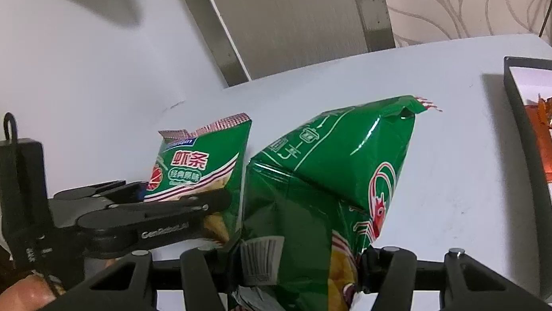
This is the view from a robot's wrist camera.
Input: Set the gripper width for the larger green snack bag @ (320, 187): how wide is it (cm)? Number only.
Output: 6
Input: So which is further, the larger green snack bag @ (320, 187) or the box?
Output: box
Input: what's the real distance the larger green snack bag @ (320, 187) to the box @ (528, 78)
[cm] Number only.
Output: 37
